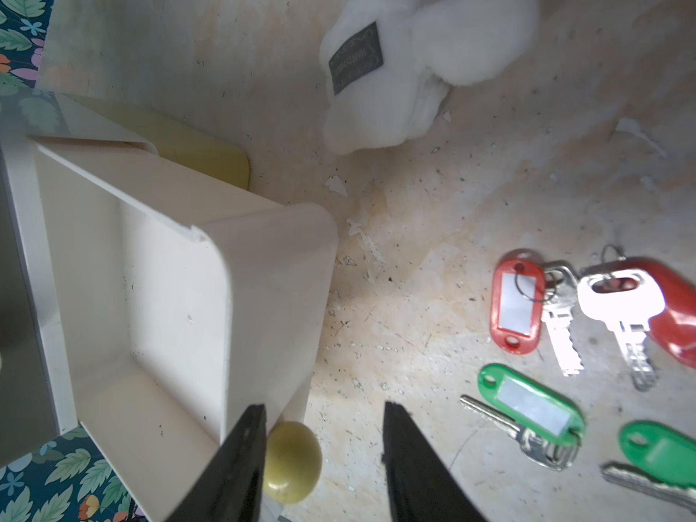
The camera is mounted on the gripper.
Q1. Turn the image a quarter turn counterclockwise. Which of the white plush seen at <418, 67> or the yellow knob seen at <292, 461> would then be further right?
A1. the yellow knob

Q2. If this photo were cropped to just its left half, would most of the white drawer seen at <174, 289> survive the crop?
A2. yes

Q3. Going by the picture, should the white drawer seen at <174, 289> be shifted left or right to make it less off-centre?
A3. right

Q4. Would 'it's to the left of the white plush seen at <418, 67>' be a correct hint for locating the yellow knob seen at <292, 461> in this photo?
A4. yes

